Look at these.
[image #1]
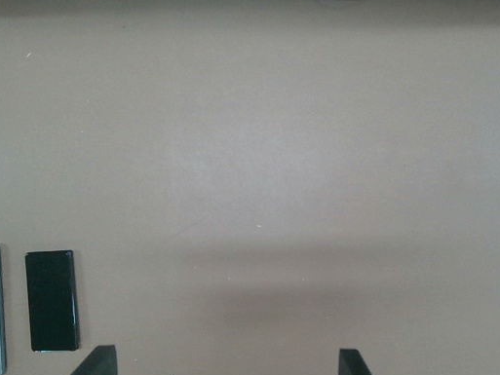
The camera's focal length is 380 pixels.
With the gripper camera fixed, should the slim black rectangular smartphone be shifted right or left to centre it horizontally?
Right
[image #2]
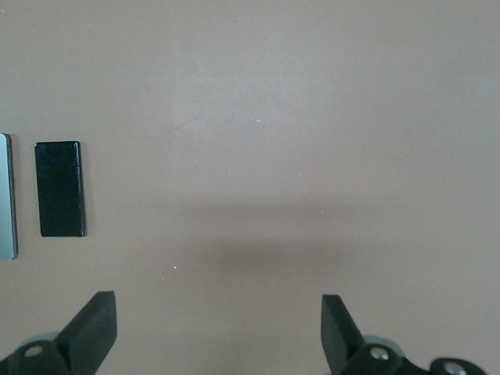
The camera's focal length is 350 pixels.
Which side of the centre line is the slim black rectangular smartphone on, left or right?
Left
